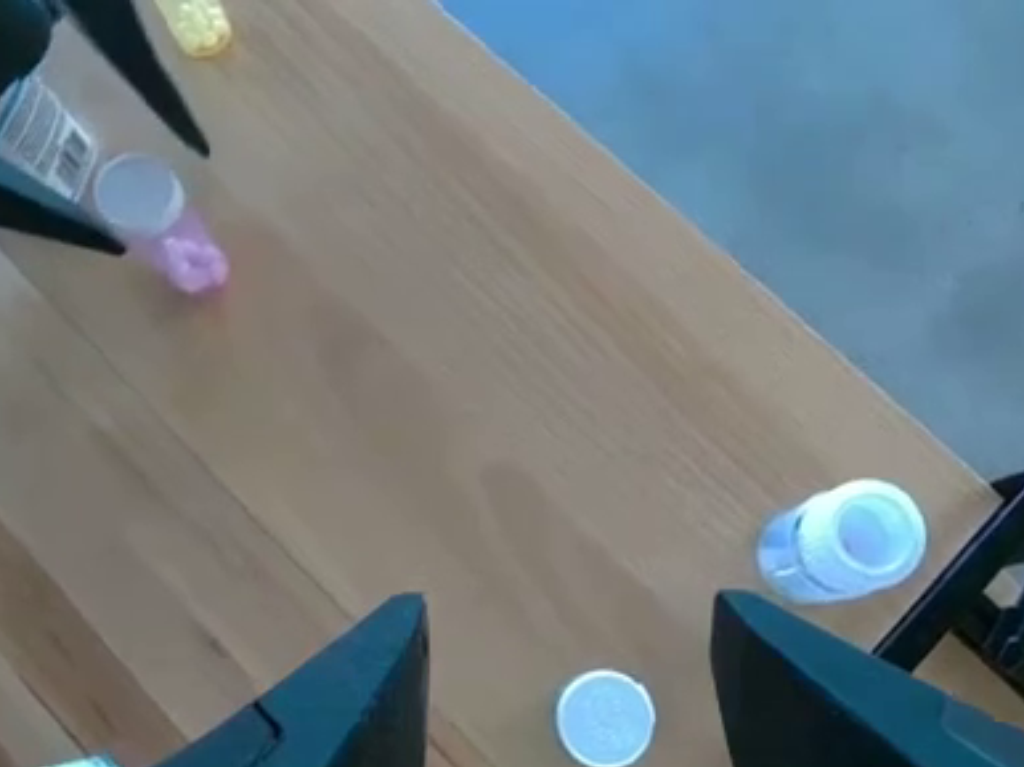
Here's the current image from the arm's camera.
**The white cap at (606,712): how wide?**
Roughly 2.7 cm

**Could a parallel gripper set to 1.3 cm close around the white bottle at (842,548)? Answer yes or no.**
No

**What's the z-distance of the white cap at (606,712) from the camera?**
Roughly 23.7 cm

